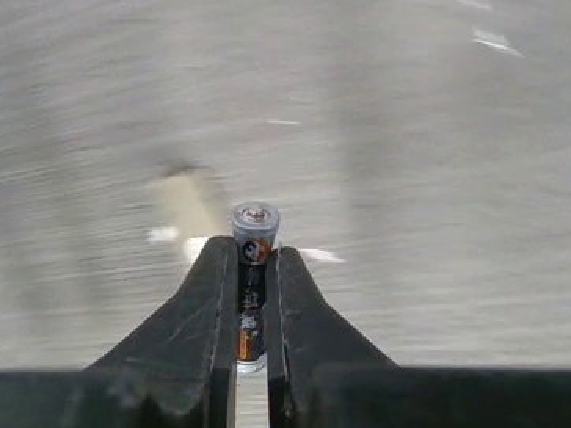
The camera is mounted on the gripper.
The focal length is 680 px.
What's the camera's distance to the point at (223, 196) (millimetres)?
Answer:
That's 262 mm.
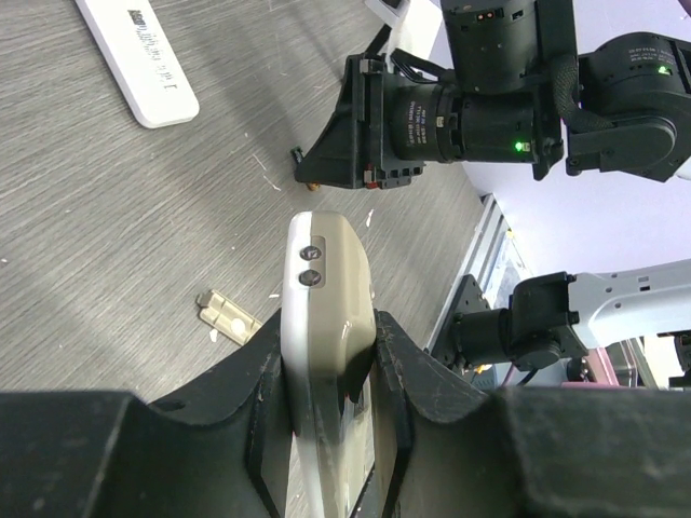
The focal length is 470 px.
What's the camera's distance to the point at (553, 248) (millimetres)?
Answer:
That's 795 mm.
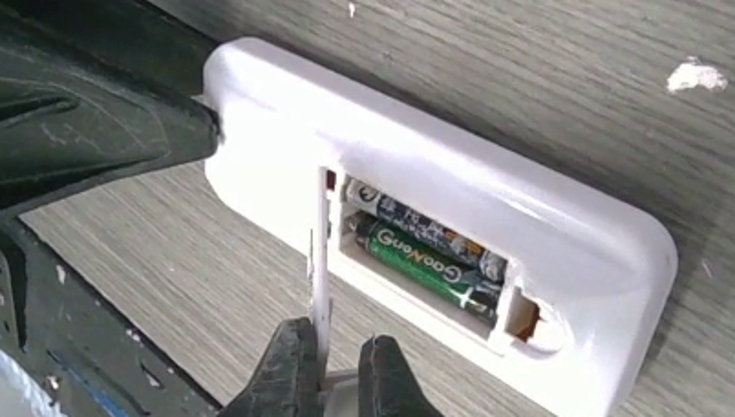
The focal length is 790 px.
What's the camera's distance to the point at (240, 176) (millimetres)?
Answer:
That's 212 mm.
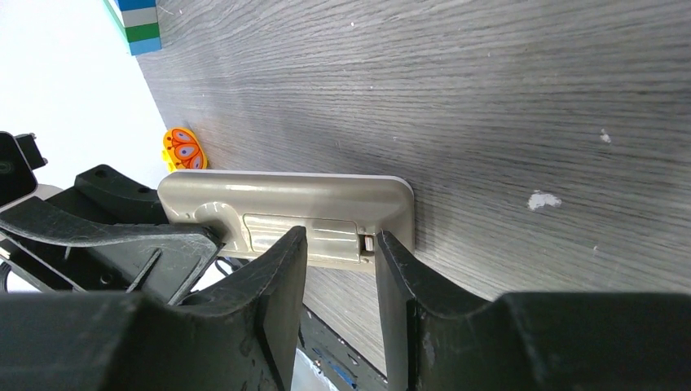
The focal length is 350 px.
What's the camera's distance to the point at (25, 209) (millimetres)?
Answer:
That's 190 mm.
